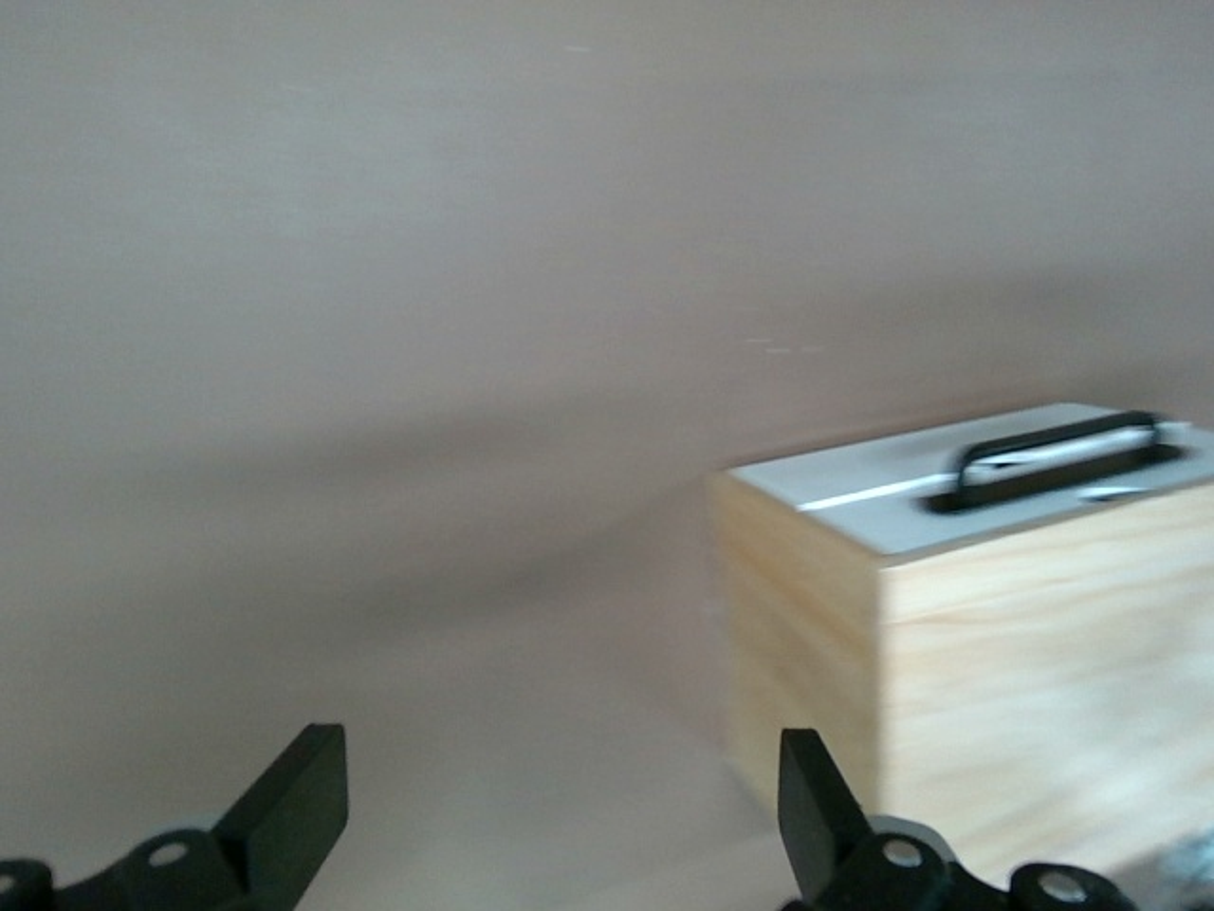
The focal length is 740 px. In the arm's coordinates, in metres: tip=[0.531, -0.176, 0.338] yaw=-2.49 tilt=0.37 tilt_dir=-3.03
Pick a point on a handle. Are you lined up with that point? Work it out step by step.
Handle: at (968, 494)
Spot straight below the gripper: (427, 425)
Offset right in the picture ≈ 0.310 m
Offset up in the picture ≈ -0.042 m
Picture right, in the arm's axes = (cos(yaw), sin(yaw)) = (cos(-2.49), sin(-2.49)) = (-0.795, -0.606)
Picture up, in the arm's axes = (-sin(yaw), cos(yaw)) = (0.606, -0.795)
Move = offset right × picture right + offset up × picture up = 0.310 × (-0.795, -0.606) + (-0.042) × (0.606, -0.795) = (-0.272, -0.154) m
New position = tip + move = (0.531, -0.176) + (-0.272, -0.154) = (0.259, -0.330) m
Distance to move = √((-0.272)² + (-0.154)²) = 0.313 m
Lined up (within 0.02 m)? 0.313 ≥ 0.02, so no
